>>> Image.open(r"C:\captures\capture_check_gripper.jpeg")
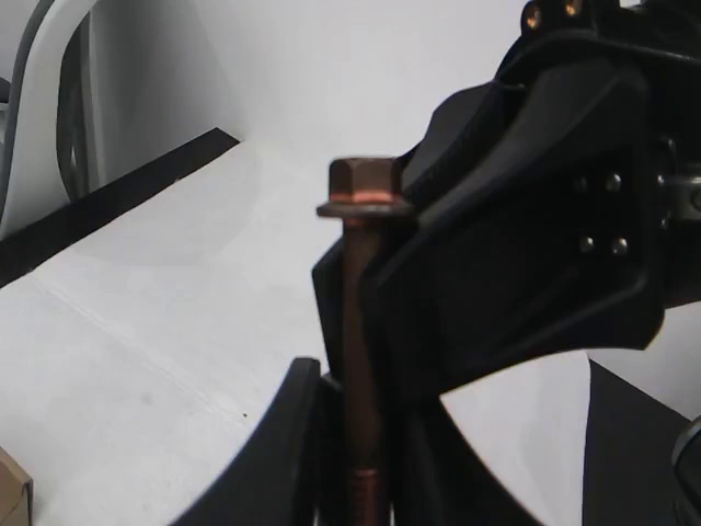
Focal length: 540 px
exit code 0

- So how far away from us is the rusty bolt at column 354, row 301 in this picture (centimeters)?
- I'd say 9.3 cm.
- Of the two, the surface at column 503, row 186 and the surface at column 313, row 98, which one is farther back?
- The surface at column 313, row 98 is deeper.
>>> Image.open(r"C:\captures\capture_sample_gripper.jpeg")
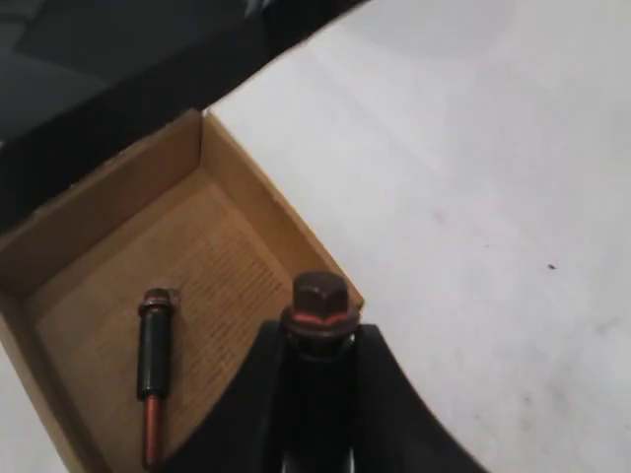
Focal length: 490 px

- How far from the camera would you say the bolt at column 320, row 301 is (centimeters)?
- I'd estimate 9.6 cm.
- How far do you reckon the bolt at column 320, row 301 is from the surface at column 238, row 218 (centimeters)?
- About 18.6 cm, straight-line.
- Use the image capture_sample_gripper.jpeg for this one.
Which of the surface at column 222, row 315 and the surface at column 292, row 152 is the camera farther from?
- The surface at column 292, row 152 is the more distant one.
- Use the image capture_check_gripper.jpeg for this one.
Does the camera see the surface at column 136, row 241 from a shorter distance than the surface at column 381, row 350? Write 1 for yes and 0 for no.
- 0
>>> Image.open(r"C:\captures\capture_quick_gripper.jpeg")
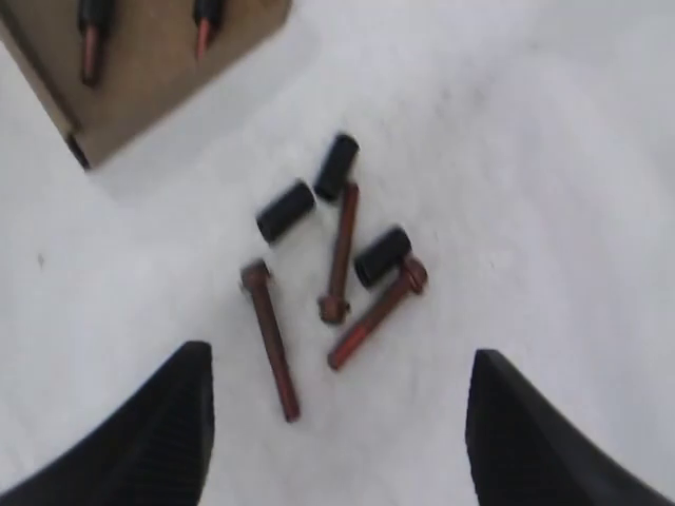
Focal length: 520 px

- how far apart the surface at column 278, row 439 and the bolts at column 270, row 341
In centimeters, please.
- Straight line: 4.6 cm.
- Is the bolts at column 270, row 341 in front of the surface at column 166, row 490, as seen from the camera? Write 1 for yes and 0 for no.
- 0
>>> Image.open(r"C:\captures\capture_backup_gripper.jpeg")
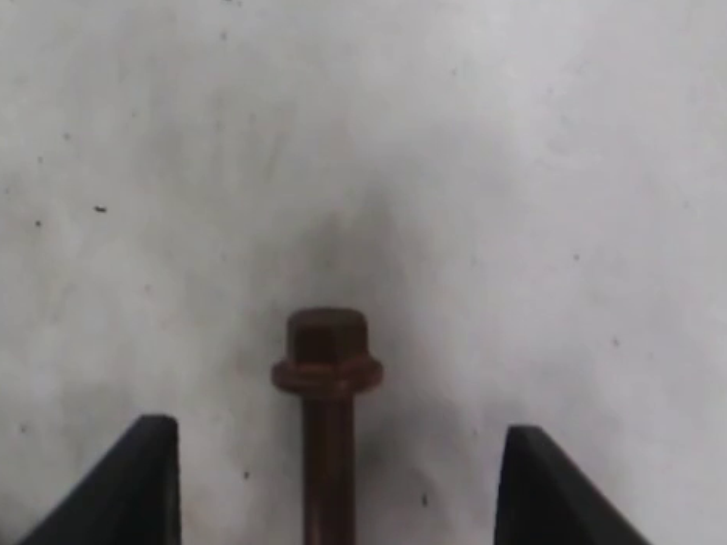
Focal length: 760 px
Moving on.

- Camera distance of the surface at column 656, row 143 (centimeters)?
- Approximately 12.3 cm.
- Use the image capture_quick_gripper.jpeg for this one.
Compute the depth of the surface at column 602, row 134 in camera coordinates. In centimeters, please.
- Roughly 32.4 cm from the viewpoint.
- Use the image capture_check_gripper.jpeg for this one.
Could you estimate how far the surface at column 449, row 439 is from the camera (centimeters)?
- The surface at column 449, row 439 sits about 8.1 cm away.
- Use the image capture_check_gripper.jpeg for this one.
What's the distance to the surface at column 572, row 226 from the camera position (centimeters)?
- The camera is 10.0 cm from the surface at column 572, row 226.
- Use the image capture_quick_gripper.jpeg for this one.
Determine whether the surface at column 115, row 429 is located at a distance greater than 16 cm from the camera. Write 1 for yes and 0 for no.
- 0
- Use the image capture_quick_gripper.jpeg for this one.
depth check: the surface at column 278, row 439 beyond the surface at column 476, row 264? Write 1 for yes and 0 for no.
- 0
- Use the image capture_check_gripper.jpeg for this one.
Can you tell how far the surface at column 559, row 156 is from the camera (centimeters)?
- 8.4 cm, roughly.
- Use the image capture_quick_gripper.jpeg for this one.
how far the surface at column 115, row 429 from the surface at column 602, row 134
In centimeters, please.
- ~32.6 cm
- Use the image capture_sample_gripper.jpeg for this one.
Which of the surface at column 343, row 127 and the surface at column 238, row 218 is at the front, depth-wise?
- The surface at column 238, row 218 is closest.
